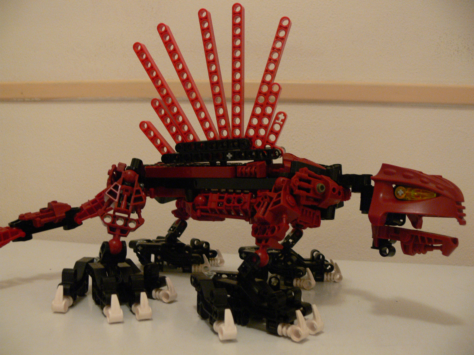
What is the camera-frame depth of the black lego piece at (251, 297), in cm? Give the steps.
Edges: (197, 304), (311, 304)
Actual span across the view ≈ 6.8 cm
Span in the image = 311 - 197 = 114 px
Focal length ≈ 480 px
Distance = focal length * actual span / span in the image = 480 * 6.8 / 114 = 28.6 cm
